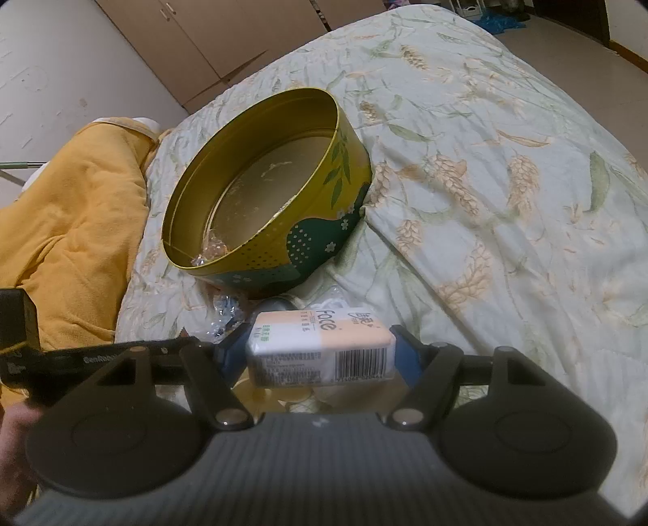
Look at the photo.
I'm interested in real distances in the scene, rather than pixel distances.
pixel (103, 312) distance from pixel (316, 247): 43.4 cm
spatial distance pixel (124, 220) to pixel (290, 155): 39.4 cm
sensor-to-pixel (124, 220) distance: 54.1 cm
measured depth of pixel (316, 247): 28.7 cm
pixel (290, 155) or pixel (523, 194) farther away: pixel (290, 155)
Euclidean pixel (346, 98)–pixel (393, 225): 28.9 cm
